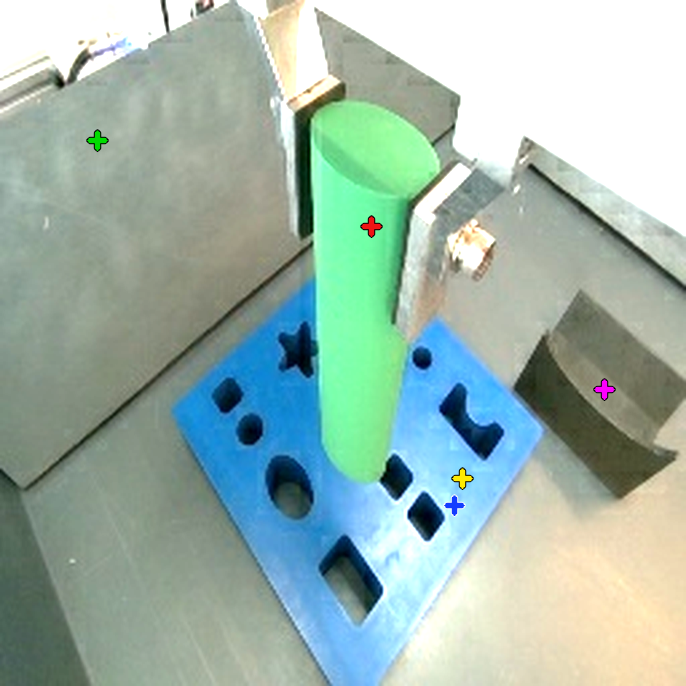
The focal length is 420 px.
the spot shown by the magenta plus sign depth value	42.6 cm
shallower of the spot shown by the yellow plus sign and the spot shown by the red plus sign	The spot shown by the red plus sign
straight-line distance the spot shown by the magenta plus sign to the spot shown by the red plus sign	40.8 cm
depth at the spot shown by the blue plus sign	33.2 cm
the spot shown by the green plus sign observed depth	38.1 cm
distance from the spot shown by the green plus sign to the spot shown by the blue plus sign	39.4 cm
